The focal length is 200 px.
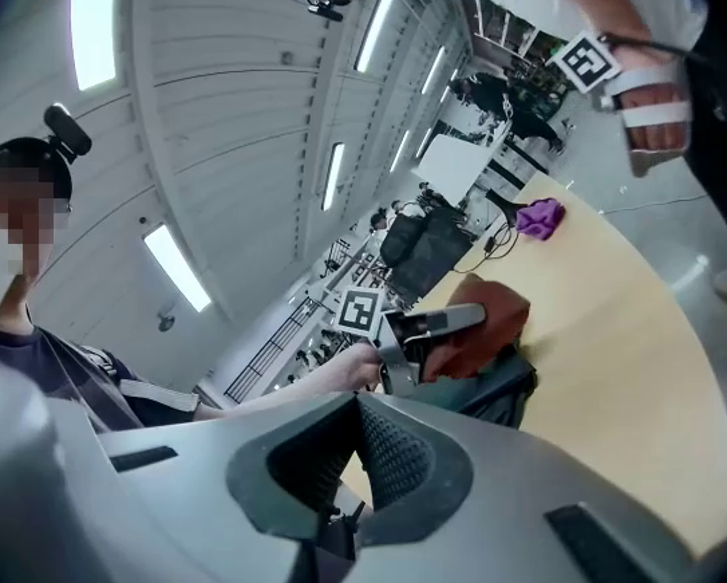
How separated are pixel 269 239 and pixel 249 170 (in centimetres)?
126.0

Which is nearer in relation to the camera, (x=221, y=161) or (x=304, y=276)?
(x=221, y=161)

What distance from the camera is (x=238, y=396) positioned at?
3.26 meters

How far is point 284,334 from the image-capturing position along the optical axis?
3.74 metres

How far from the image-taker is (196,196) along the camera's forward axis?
152.6 cm

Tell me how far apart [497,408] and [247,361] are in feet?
14.04

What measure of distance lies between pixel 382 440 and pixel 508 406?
9.94 inches

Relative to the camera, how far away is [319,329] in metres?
3.82

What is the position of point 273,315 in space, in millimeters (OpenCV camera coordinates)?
(-1810, 481, 3847)

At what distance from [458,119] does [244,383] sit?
25.713ft

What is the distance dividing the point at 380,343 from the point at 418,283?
3.478ft

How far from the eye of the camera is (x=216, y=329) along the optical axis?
2.90m

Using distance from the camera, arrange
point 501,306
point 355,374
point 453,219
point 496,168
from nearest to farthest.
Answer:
point 501,306, point 355,374, point 453,219, point 496,168

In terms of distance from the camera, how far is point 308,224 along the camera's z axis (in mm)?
3605

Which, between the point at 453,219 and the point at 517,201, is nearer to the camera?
the point at 517,201

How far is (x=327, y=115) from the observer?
2.07 m

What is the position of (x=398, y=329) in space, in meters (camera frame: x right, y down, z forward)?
(0.043, 0.046, 0.245)

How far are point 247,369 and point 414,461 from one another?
4.35m

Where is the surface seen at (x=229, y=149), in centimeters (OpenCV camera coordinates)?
(-130.6, -141.0, 153.4)

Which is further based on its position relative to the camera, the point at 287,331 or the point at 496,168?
the point at 287,331

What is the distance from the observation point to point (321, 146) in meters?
2.48

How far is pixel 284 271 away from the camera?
3966 mm

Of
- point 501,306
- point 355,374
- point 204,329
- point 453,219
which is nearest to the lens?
point 501,306
